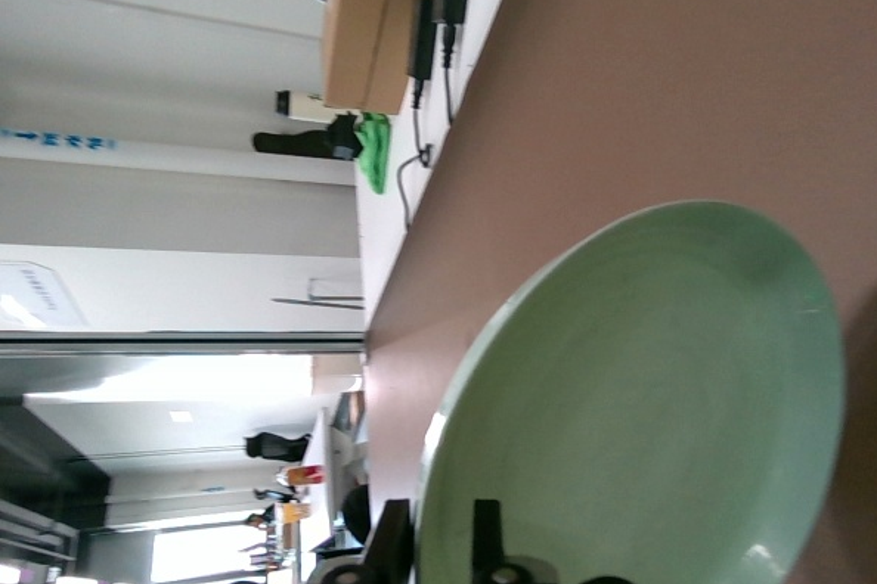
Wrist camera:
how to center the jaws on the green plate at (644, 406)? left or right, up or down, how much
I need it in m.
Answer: 0.067 right and 0.029 up
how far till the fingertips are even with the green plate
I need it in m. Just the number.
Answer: 0.034
